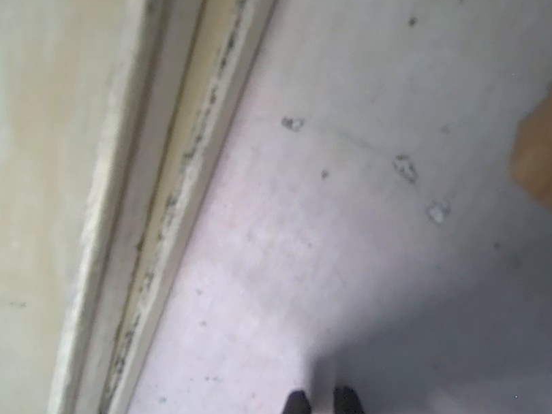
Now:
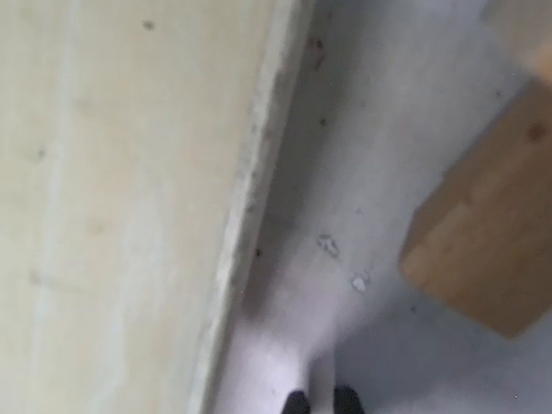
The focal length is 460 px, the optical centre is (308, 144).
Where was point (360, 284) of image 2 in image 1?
[438, 215]
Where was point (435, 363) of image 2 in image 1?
[517, 311]
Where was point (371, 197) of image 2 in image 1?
[461, 112]
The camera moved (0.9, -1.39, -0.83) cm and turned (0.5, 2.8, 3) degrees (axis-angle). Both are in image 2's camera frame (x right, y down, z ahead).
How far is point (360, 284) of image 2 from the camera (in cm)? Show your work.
In image 1: (438, 215)
Lens distortion: small, but non-square pixels can throw off triangulation
Estimated depth ≈ 8.8 cm
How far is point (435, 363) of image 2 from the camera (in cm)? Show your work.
In image 1: (517, 311)
Lens distortion: small, but non-square pixels can throw off triangulation
Estimated depth ≈ 9.0 cm
